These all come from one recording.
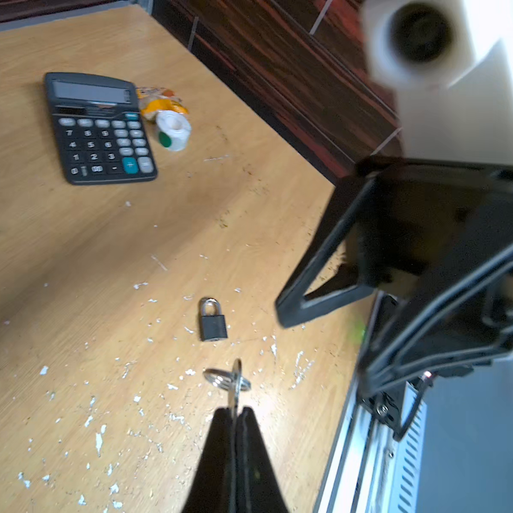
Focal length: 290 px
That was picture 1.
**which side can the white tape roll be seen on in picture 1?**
left

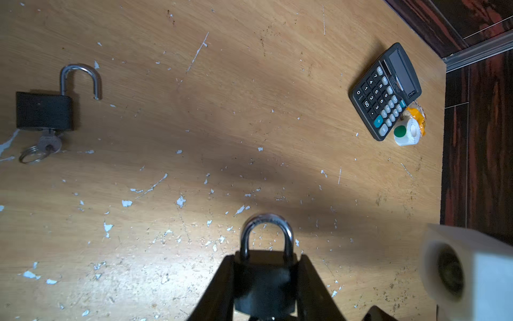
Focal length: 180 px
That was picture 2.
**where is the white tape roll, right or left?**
right

